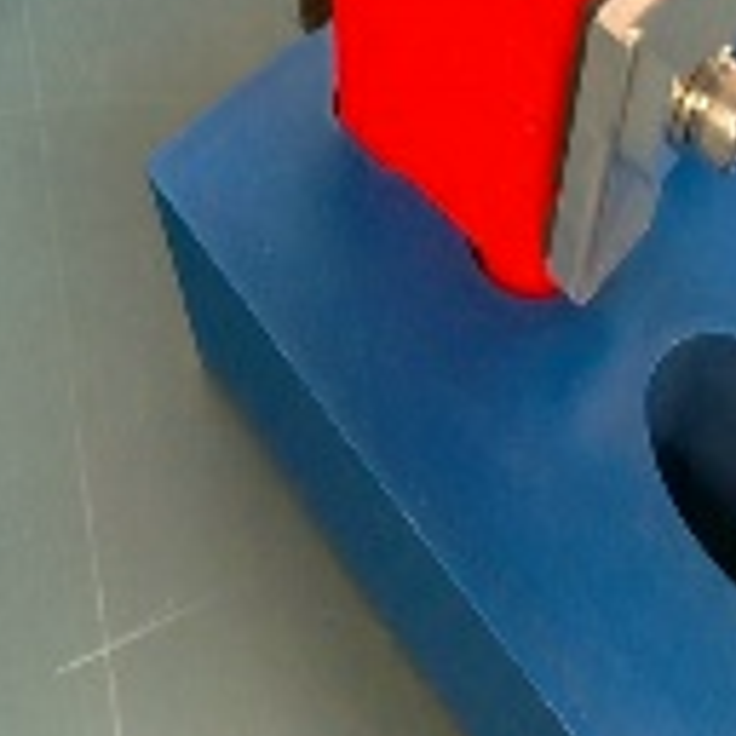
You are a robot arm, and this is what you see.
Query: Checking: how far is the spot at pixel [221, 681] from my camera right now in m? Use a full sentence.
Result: Looking through the camera, the spot at pixel [221, 681] is about 0.177 meters away.
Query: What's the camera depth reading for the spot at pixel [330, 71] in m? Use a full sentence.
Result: By my estimate, the spot at pixel [330, 71] is 0.175 meters from the camera.
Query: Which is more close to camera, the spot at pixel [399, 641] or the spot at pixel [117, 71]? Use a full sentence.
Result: In the comparison between the spot at pixel [399, 641] and the spot at pixel [117, 71], the closer to the camera is the spot at pixel [399, 641].
